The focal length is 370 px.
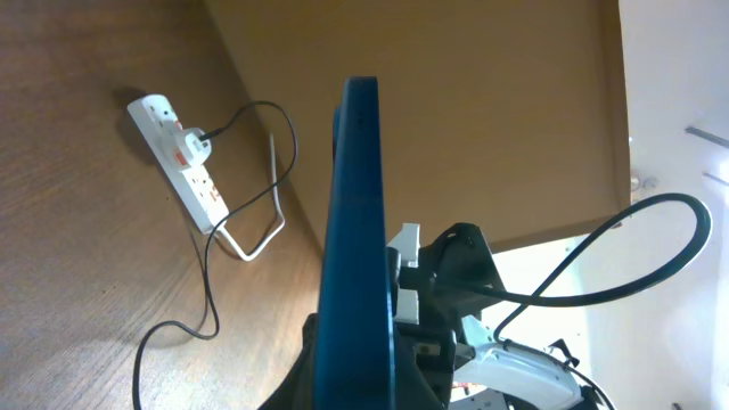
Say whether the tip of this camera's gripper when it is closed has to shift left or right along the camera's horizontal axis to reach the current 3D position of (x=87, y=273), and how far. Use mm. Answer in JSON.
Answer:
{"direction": "left", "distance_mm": 273}

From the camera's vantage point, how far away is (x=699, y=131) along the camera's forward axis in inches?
92.83

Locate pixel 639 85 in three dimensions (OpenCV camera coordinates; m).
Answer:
(1.741, -0.761, 2.324)

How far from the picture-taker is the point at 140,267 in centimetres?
42.5

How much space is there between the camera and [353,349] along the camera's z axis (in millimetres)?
66

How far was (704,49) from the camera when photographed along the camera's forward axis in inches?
86.51

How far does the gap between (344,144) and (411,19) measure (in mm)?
758

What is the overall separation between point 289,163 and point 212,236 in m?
0.388

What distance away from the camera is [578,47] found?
749 millimetres

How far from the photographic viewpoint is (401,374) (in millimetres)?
71

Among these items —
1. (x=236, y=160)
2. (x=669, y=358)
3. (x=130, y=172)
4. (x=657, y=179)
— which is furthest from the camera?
(x=669, y=358)

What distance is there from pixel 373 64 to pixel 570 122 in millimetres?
454

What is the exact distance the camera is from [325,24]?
78.7 cm

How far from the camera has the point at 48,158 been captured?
35.8cm

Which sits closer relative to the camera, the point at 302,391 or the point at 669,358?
the point at 302,391

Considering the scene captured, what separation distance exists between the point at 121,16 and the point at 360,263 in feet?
2.057

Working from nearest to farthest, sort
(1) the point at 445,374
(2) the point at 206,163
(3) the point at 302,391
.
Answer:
(3) the point at 302,391, (1) the point at 445,374, (2) the point at 206,163

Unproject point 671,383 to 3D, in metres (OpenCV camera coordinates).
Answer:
(2.668, 1.548, 3.193)

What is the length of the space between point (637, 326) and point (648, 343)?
214 millimetres

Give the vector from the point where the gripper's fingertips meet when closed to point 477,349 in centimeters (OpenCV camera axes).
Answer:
(10.9, 10.4, 26.0)

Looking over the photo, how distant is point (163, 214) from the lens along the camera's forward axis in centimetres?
48.6

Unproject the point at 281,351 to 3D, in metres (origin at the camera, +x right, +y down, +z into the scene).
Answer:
(-0.152, 0.265, 0.671)

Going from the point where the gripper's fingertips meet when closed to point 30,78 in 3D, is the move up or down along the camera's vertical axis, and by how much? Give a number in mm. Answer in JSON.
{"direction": "up", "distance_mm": 161}

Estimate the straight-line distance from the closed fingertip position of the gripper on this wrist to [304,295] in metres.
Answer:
0.769

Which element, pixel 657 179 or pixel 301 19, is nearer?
pixel 301 19

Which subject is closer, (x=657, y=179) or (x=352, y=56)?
(x=352, y=56)

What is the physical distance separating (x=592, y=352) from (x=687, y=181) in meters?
1.576
